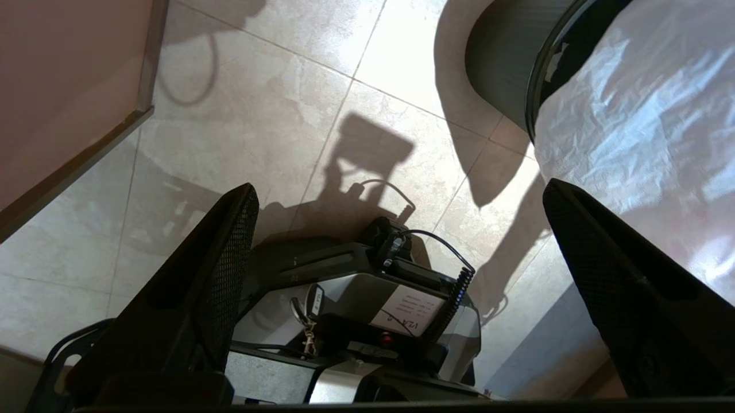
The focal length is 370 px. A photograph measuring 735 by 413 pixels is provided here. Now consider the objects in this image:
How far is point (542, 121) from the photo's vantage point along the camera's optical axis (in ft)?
1.418

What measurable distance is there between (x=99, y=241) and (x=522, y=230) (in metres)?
0.896

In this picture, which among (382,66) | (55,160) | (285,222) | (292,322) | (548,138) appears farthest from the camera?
(285,222)

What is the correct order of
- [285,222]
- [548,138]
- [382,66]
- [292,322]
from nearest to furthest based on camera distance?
1. [548,138]
2. [292,322]
3. [382,66]
4. [285,222]

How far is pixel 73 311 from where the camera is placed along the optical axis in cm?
78.5

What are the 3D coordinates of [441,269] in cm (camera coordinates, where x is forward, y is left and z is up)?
(89.8, -17.8, -13.9)

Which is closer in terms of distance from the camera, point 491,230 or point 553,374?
point 491,230

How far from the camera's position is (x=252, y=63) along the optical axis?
61.3 centimetres

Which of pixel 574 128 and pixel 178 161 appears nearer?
pixel 574 128

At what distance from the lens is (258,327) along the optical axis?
1.909 ft

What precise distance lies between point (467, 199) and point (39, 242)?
0.843 metres

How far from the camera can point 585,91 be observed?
390 mm

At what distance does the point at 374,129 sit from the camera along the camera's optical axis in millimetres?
699

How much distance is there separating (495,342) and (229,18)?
100.7 centimetres

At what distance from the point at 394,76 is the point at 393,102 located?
45 millimetres

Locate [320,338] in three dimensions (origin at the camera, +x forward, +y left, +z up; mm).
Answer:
(609, 76, -206)

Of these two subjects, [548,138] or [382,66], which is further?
[382,66]

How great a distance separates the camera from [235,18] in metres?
0.579

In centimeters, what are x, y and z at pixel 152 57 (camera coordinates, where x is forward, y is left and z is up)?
(56.4, 32.6, 23.4)

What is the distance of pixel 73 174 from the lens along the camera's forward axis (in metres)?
0.383

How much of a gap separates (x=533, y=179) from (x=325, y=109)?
1.545ft

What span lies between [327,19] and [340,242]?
414mm

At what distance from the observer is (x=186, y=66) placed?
0.600 meters
